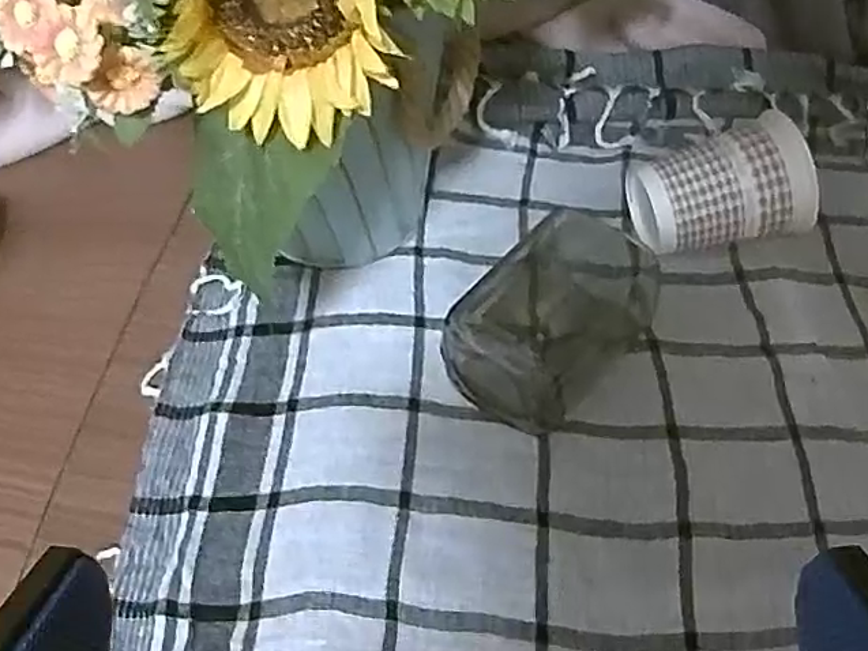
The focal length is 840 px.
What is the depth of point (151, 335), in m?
0.445
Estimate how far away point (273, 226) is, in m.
0.314
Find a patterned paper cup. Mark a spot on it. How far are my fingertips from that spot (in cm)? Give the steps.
Where the fingertips would meet: pixel (452, 534), depth ≈ 13.1 cm
Patterned paper cup: pixel (731, 185), depth ≈ 41.9 cm
Ahead = object depth - fingertip depth = 41.9 - 13.1 = 28.8 cm
Right of the fingertips ≈ 14.6 cm
Down from the fingertips ≈ -10.3 cm
Distance = √(ahead² + right² + down²) = √(28.8² + 14.6² + (-10.3)²) = 33.9 cm
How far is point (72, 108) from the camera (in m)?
0.286
